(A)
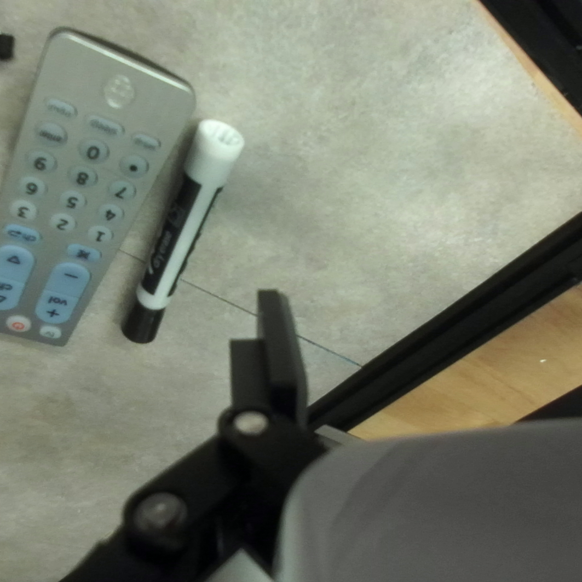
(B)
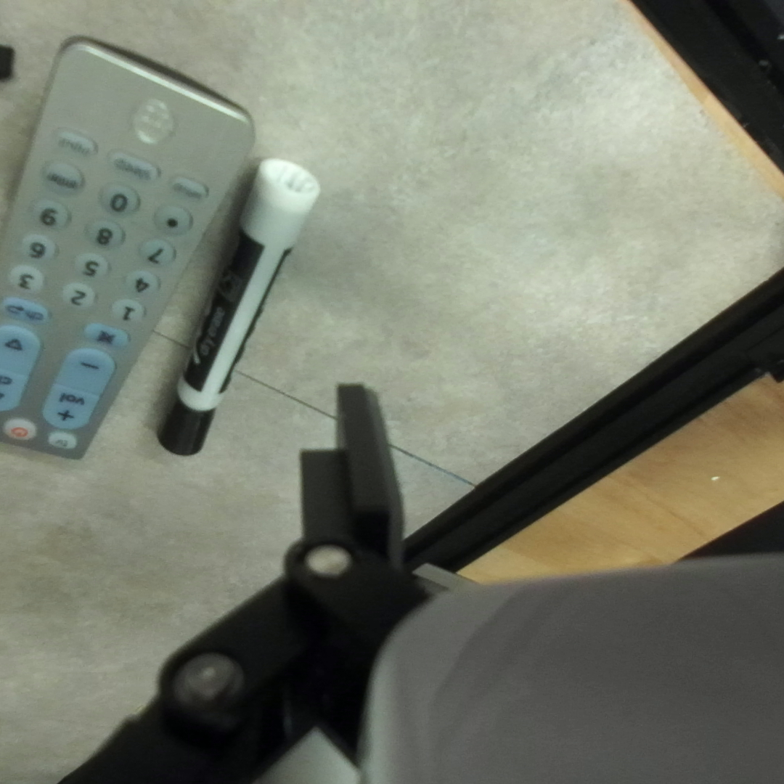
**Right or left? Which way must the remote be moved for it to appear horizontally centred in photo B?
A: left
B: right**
B

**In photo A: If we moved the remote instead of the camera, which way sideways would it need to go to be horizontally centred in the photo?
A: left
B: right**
B

